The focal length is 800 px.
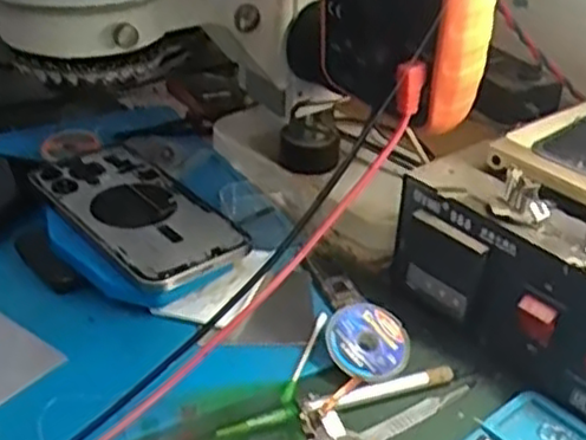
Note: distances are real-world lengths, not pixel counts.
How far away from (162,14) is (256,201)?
7.38 inches

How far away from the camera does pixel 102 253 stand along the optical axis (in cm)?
46.3

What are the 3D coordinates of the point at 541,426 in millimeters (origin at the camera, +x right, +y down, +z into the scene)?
(123, 102, 397)

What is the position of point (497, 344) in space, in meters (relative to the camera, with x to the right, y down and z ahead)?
(0.106, 0.065, 0.417)

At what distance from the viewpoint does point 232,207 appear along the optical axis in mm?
547

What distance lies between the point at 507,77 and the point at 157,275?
34.3cm

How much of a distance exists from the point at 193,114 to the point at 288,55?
19.7cm

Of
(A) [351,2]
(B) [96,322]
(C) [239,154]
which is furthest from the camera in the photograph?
(C) [239,154]

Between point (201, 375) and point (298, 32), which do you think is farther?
point (298, 32)

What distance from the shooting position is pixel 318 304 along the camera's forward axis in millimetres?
464

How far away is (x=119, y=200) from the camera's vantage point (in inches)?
19.73

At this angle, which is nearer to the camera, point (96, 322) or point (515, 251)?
point (515, 251)

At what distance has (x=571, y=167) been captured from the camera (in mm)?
406

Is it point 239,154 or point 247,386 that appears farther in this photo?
point 239,154

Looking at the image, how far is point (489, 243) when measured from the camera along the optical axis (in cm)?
40.4

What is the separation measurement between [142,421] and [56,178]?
19.9 centimetres

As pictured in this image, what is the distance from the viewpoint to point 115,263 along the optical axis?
45.1 cm

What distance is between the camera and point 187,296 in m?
0.458

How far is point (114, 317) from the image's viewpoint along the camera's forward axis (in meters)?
0.453

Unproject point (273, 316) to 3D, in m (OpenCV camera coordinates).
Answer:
(-0.012, 0.058, 0.483)

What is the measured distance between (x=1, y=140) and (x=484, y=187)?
1.327 feet

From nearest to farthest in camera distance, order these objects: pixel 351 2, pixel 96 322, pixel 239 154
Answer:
pixel 351 2, pixel 96 322, pixel 239 154

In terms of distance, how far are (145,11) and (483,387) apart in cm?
26.0
